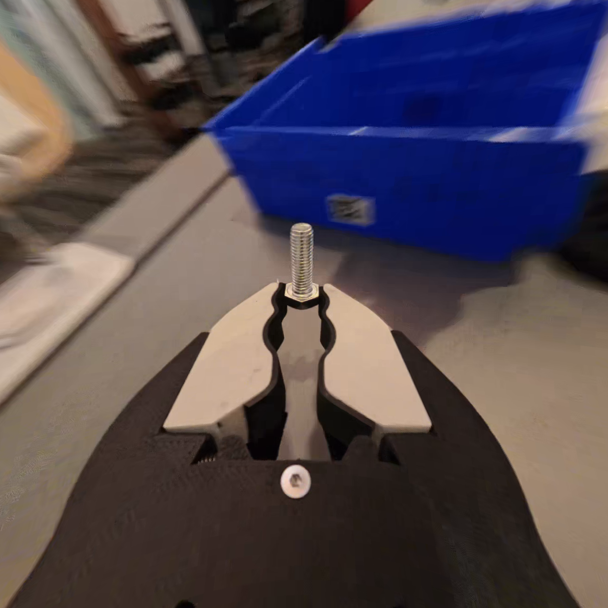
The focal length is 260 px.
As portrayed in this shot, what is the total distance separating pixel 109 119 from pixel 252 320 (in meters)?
4.42

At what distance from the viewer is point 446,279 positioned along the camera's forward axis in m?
0.21

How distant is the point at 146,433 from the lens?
0.06m

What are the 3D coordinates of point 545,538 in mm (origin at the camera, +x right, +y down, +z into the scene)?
(118, 114, 125)

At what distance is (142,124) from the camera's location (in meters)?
3.12

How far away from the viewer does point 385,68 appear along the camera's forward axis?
0.30 meters

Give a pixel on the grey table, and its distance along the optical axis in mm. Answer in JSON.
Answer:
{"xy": [157, 329], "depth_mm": 251}

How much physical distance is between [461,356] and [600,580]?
0.364 feet

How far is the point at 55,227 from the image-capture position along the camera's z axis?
2.09 meters

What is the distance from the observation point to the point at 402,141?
0.16 metres

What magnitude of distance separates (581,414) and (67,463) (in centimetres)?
34.7

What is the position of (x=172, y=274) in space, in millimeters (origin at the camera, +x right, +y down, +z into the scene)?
(-151, -34, 293)

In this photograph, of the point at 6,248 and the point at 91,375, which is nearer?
the point at 91,375

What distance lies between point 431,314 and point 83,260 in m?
0.43

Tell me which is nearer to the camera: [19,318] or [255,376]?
[255,376]

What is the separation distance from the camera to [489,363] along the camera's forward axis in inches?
6.77

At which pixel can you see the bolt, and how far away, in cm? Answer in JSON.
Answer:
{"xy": [301, 260], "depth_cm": 10.8}

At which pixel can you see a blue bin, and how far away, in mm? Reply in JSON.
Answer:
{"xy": [412, 177], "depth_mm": 179}

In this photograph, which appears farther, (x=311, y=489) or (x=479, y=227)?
(x=479, y=227)

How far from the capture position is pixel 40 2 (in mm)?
2715
